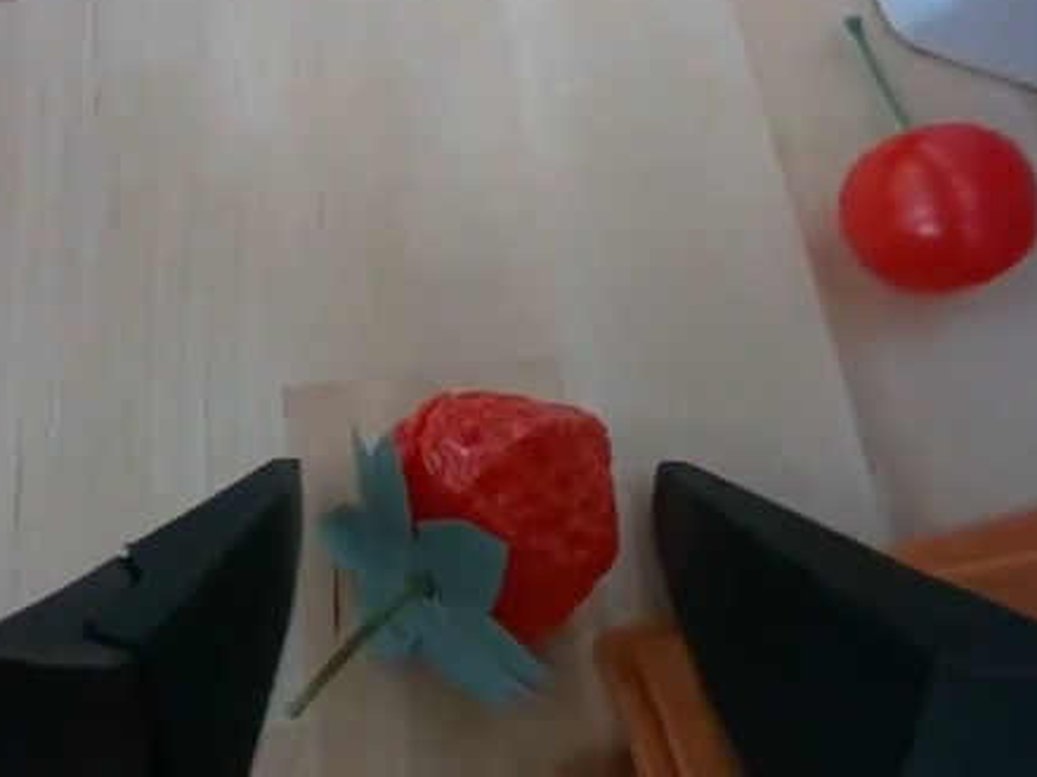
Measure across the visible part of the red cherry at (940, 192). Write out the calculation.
Real span ≈ 2.5 cm
Endpoints: (940, 123), (940, 294)
Span in the image = 294 - 123 = 171 px
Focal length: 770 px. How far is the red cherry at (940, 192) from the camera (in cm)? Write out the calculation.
Distance = focal length × real span / span in the image = 770 × 2.5 / 171 = 11.3 cm
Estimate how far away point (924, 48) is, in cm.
13.5
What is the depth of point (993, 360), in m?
0.120
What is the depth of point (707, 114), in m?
0.132
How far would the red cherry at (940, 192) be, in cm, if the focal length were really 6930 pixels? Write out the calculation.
Distance = focal length × real span / span in the image = 6930 × 2.5 / 171 = 101.3 cm
